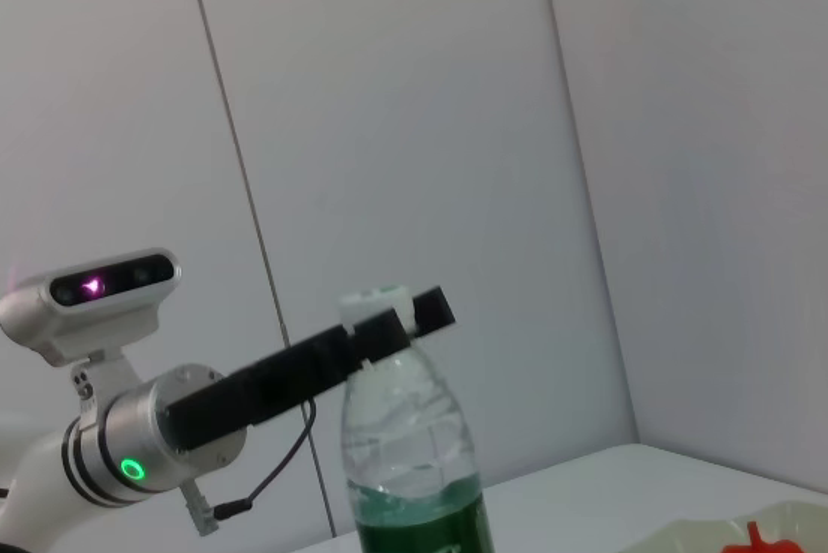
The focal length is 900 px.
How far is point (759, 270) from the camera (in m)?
0.708
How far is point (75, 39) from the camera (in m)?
0.769
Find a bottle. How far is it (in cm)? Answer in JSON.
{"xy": [406, 436], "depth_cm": 41.1}
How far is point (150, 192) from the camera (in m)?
0.799
